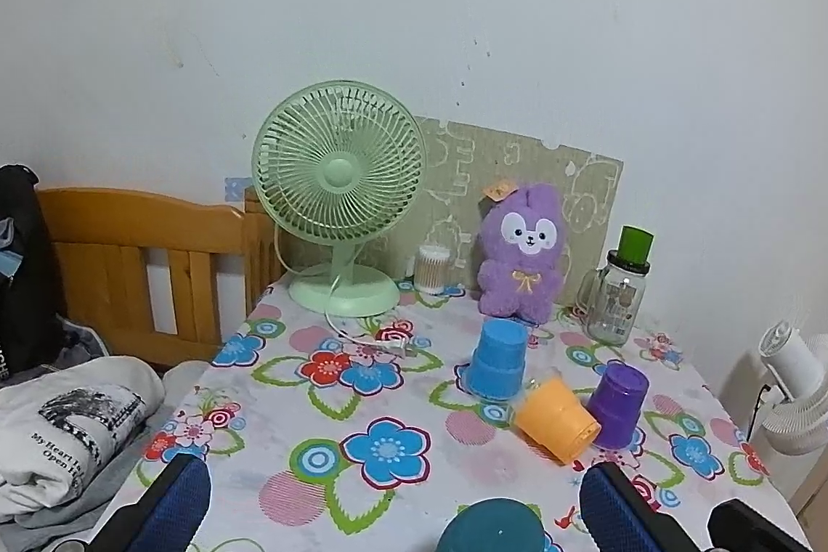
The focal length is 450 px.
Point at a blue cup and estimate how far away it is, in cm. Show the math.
Pixel: (494, 375)
Edges: (487, 399), (513, 321)
Apparent span = √((513 − 487)² + (399 − 321)²) = 82 px
Actual span ≈ 9.2 cm
Distance from the camera = focal length × actual span ÷ apparent span = 450 × 9.2 ÷ 82 = 50.5 cm
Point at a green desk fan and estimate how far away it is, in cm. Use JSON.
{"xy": [337, 162], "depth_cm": 49.8}
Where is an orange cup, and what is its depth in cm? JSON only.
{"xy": [551, 414], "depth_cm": 40.8}
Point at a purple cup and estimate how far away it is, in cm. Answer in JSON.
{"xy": [615, 404], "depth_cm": 41.8}
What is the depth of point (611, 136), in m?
0.646
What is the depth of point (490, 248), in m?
0.690
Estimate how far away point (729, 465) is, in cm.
41.6
